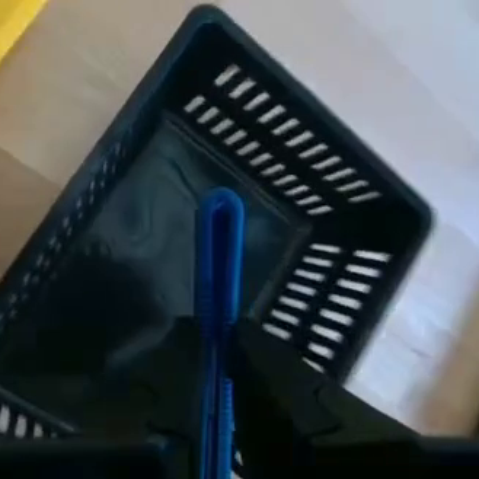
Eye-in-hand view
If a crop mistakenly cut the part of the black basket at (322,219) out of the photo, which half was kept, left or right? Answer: left
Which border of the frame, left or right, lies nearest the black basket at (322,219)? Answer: right
